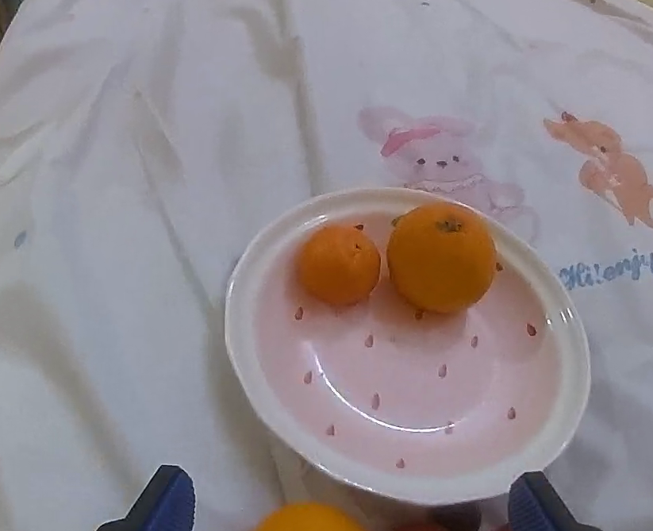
**Question:** how much deeper in the frame is the surface at 16,21 than the surface at 13,294
Use a full sentence.
**Answer:** Measured from the camera, the surface at 16,21 sits behind the surface at 13,294 by 4.0 in.

**Question:** What's the as-the-crow-flies distance from the surface at 92,291 to the small mandarin located at 339,263? Use a full sentence.
**Answer:** The actual distance between the surface at 92,291 and the small mandarin located at 339,263 is close to 5.2 in.

**Question:** Which one's further back, the surface at 225,43 or the small mandarin located at 339,263? Use a full sentence.
**Answer:** Comparing how far the surface at 225,43 and the small mandarin located at 339,263 are from the camera, the farther is the surface at 225,43.

**Question:** How far is the pink strawberry-pattern plate located at 427,426 from where the picture was taken? Use a full sentence.
**Answer:** Measured from the camera, the pink strawberry-pattern plate located at 427,426 is 9.1 in away.

**Question:** How far is the surface at 92,291 from where the picture was taken? Use a full sentence.
**Answer:** Looking through the camera, the surface at 92,291 is about 9.2 in away.

**Question:** Between the surface at 318,272 and the pink strawberry-pattern plate located at 427,426, what's the distance? Use a full sentence.
**Answer:** The distance of the surface at 318,272 from the pink strawberry-pattern plate located at 427,426 is about 3.9 in.

**Question:** From where this photo was taken, how far away is the surface at 320,251? Use a full sentence.
**Answer:** The distance between the camera and the surface at 320,251 comes out to 10.4 in.

**Question:** Calculate the distance from the surface at 13,294 to the surface at 225,43. Use a full sentence.
**Answer:** The distance separating the surface at 13,294 and the surface at 225,43 is roughly 11.9 in.

